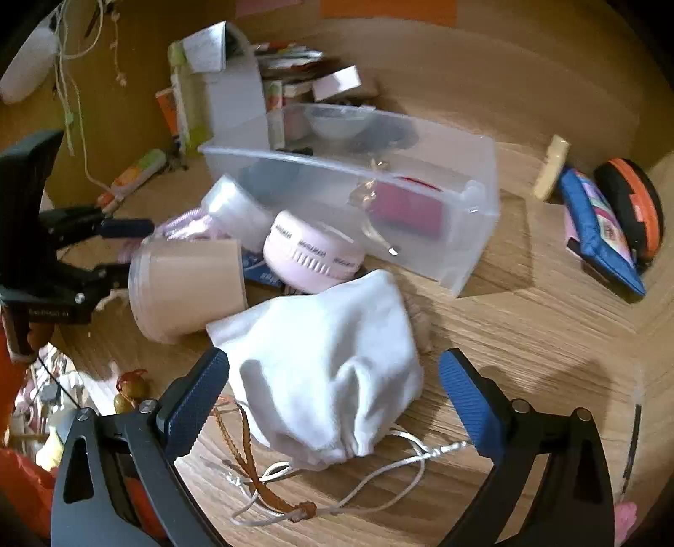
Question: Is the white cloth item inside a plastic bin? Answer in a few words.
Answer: No, it's on the table.

Question: Please compute the straight-line distance between the spot at [182, 437] and the spot at [436, 201]. Give it in centimeters.
Answer: About 15.9 cm.

Question: what is distance of the white drawstring pouch seen at [329, 366] to the camera
Give it in centimeters.
Answer: 10.2 cm from the camera.

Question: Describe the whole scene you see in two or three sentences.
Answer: A cluttered wood-grain table holds a white cloth item with cords near it, a pale pink round item, a beige cylindrical container and a clear plastic bin with a few things inside. Small blue and black-and-orange cases lie on the right, while a greenish bottle and a pile of assorted items stand at the back left. Dark gripper jaws with blue pads are open at the bottom of the view, and another dark mechanical device is at the left edge.

Question: Using depth, how far is the white drawstring pouch seen at [329, 366] from the spot at [260, 307] in centimeters?
Answer: About 5.3 cm.

Question: Which would the camera see as farther away: the spot at [182, 437] or the spot at [314, 432]?
Answer: Looks like the spot at [314, 432].

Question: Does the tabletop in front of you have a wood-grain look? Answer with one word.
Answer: Yes

